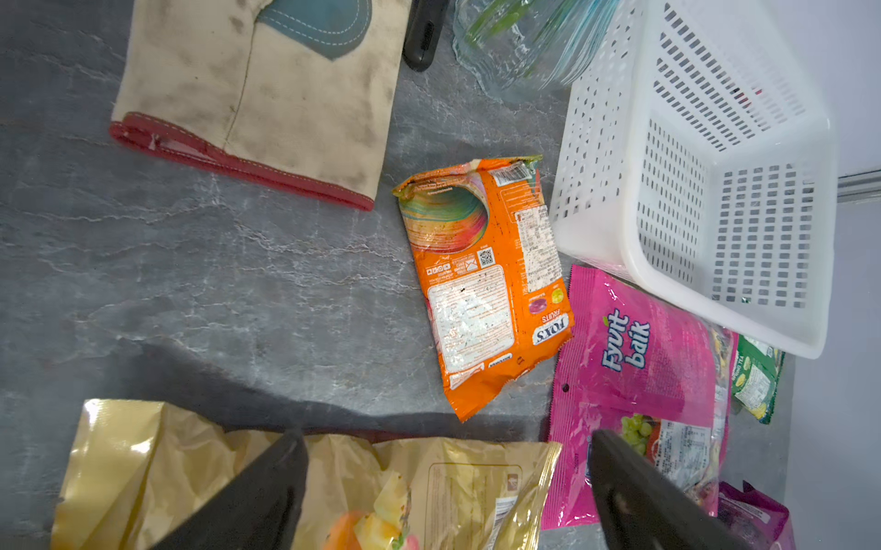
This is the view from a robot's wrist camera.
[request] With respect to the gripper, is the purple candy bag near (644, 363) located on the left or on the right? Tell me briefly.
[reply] Right for the purple candy bag near (644, 363).
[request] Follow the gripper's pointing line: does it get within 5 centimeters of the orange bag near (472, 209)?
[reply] yes
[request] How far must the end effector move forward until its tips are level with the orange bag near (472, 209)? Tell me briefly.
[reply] 15.1 centimeters forward.
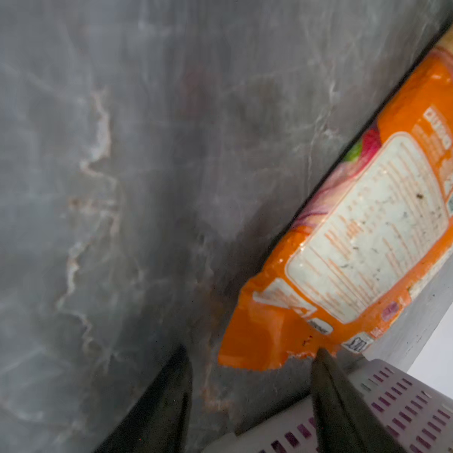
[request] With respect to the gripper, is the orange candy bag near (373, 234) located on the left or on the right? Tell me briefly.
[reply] Right for the orange candy bag near (373, 234).
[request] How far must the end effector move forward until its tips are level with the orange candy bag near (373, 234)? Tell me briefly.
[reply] 1.7 centimeters forward.
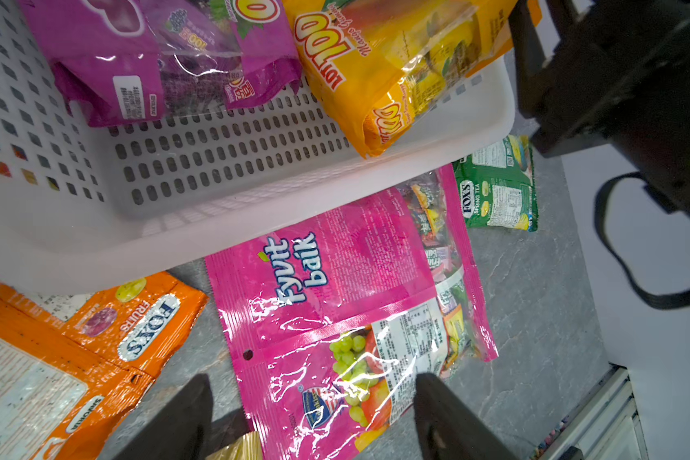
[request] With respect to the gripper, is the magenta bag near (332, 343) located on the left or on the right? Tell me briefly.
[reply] Right for the magenta bag near (332, 343).
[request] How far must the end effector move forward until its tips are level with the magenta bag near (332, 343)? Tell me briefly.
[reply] 10.0 centimeters forward.
